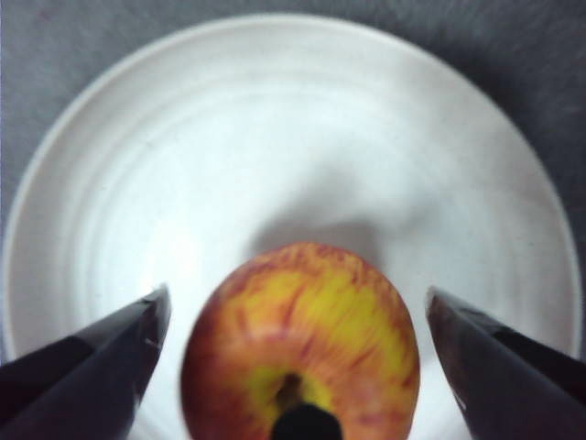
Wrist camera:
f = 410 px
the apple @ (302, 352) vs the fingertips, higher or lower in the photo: lower
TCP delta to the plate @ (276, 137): 0.9 centimetres to the left; 4.4 centimetres up; 4.4 centimetres forward
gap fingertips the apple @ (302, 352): 3.8 centimetres
